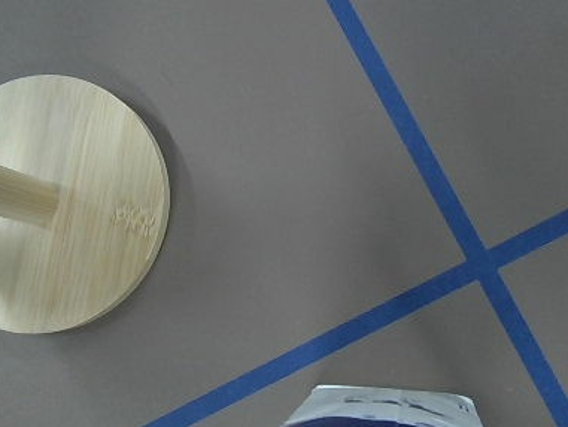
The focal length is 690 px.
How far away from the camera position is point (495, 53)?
316mm

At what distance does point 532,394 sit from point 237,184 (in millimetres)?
164

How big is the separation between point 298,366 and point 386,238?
0.071 m

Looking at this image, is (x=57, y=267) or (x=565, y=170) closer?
(x=565, y=170)

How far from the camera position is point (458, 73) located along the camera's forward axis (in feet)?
1.044

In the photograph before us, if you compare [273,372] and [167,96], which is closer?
[273,372]

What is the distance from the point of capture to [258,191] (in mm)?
328

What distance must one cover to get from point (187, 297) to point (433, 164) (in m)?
0.130

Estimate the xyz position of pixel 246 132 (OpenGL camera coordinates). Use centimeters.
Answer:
(-1.8, 3.9, -33.2)

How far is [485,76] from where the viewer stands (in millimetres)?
316

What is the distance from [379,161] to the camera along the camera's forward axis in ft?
1.050

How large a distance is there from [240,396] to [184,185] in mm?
102

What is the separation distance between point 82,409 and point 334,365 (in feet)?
0.398

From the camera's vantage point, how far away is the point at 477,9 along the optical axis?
320 millimetres

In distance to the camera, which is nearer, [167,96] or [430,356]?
[430,356]

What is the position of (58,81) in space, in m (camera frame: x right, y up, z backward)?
(-0.106, 0.062, -0.337)

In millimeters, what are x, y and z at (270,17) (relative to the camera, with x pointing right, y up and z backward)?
(-6, 94, -336)

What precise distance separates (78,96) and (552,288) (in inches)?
9.26

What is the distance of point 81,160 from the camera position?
0.330 meters

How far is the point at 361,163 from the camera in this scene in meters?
0.321

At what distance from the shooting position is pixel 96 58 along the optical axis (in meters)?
0.348
